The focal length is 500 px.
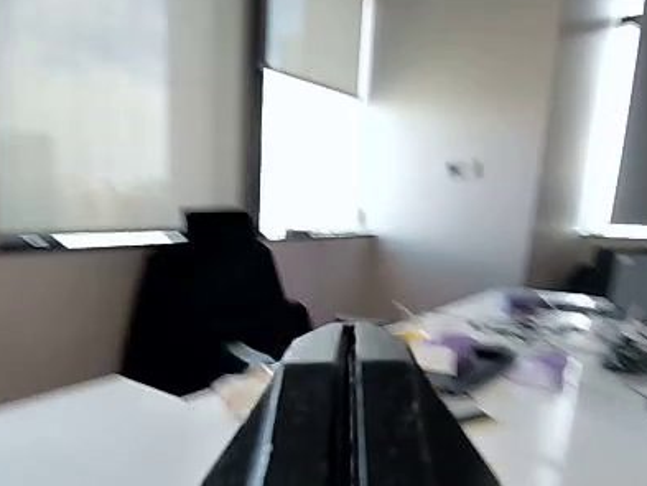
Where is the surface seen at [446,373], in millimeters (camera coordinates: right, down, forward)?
(257, 270, 998)

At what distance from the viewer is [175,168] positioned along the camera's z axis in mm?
1995

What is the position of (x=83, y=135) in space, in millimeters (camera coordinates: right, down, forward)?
(-765, -334, 1742)

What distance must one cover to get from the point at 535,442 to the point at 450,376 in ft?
0.88

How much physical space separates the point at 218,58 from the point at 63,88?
0.63 meters

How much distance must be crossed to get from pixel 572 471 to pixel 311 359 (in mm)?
739

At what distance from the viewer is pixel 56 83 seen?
167.7 cm

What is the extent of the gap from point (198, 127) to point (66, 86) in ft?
1.58

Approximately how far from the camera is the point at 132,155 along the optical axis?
73.53 inches

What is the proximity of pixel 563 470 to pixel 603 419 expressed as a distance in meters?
0.21

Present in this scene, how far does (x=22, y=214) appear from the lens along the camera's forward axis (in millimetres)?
1604

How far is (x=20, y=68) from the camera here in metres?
1.60

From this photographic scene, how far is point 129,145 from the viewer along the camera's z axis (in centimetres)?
185.6

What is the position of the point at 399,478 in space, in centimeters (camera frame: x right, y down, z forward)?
(0.9, 2.9, 5.8)

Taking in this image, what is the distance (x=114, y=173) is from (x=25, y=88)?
340 mm

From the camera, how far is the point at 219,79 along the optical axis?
2.13 m

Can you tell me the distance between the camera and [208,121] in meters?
2.10

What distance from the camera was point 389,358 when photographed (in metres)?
0.08
